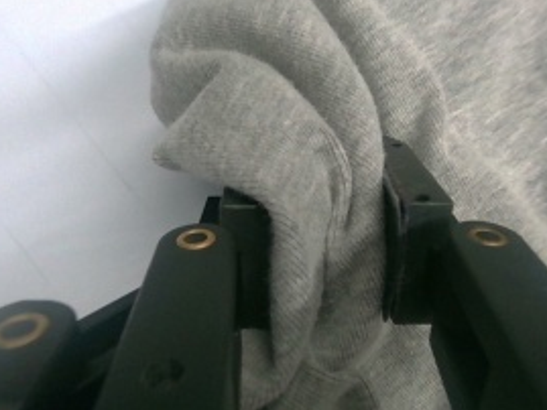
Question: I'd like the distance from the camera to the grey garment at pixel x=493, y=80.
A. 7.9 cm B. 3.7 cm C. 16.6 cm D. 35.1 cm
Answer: C

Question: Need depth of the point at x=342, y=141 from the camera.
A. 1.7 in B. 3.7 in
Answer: B

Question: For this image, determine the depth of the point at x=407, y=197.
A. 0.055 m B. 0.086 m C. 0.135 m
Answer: B

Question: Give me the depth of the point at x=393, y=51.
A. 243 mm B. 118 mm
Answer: B

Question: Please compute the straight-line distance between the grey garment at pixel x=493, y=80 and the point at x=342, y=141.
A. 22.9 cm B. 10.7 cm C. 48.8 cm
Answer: B

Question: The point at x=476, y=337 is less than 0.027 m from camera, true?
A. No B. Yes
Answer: A

